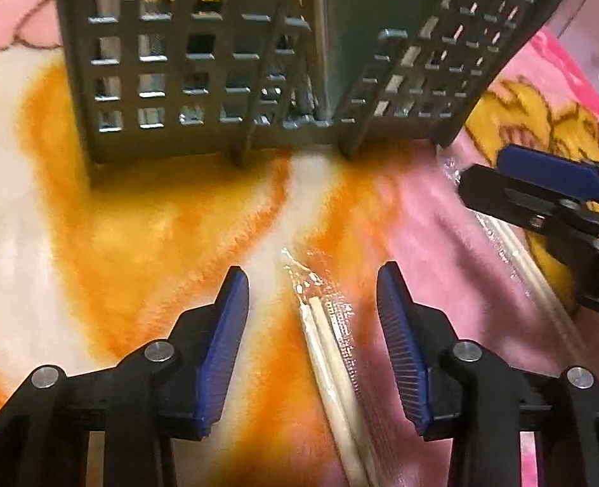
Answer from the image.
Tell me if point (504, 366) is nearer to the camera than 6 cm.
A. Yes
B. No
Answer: B
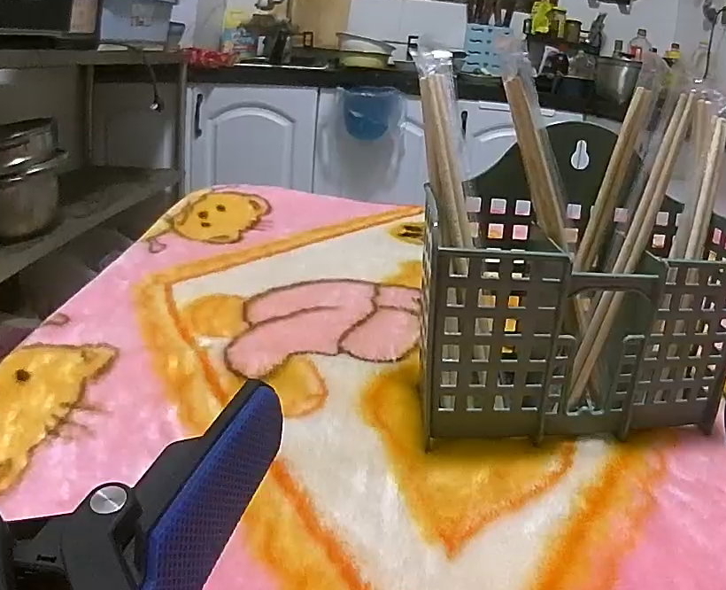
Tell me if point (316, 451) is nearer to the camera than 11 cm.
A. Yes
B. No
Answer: B
